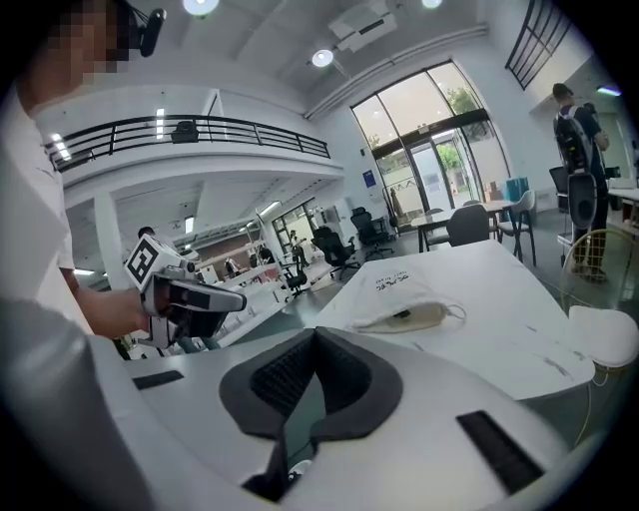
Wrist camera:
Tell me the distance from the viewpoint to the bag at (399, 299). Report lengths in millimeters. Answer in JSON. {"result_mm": 358}
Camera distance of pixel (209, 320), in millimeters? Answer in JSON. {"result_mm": 197}
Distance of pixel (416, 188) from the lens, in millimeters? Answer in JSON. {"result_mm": 3652}
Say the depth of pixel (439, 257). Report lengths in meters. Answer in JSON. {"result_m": 0.572}
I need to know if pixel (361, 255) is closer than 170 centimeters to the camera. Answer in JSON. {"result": false}
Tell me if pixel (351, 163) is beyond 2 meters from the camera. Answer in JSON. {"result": true}
